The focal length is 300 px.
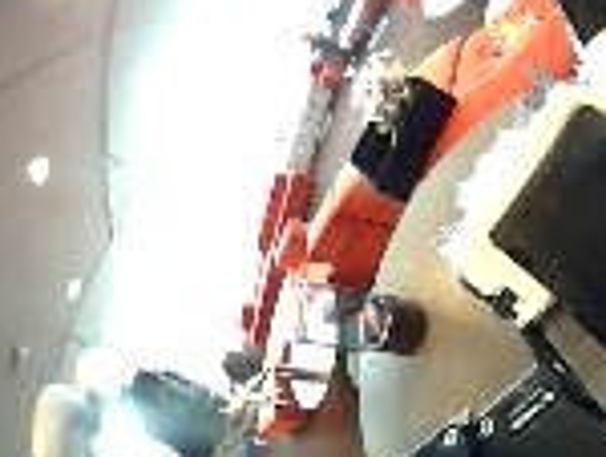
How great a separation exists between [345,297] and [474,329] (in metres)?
0.234

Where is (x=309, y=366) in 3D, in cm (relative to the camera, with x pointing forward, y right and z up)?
(196.2, 1.8, -92.8)

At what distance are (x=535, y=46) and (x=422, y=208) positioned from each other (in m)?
0.508

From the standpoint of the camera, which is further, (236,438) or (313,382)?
(313,382)

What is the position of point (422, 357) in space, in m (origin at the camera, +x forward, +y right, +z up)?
(0.533, 0.226, -0.254)

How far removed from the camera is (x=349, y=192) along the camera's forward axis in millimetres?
1603

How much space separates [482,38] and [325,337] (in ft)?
4.635

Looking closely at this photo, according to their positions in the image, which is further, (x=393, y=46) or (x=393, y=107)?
(x=393, y=46)

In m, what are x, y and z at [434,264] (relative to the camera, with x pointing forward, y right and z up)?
(0.577, 0.264, -0.073)

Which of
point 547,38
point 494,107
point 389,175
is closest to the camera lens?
point 547,38

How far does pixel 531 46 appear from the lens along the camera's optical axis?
0.551 meters

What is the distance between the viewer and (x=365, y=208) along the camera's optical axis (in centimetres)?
168.6

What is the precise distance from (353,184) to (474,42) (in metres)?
0.924

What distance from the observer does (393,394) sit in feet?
1.908

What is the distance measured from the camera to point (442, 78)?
131.5 cm

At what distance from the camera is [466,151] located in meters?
0.557

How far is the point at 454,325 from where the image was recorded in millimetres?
476

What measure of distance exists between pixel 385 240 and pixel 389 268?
3.908 feet

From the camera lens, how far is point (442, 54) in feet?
4.501

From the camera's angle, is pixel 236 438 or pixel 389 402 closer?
pixel 236 438

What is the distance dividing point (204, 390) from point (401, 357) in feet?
1.360

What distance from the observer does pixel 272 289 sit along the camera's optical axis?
4401 mm

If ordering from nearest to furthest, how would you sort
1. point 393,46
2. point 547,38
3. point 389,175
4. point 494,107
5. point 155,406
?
point 155,406 < point 547,38 < point 494,107 < point 389,175 < point 393,46
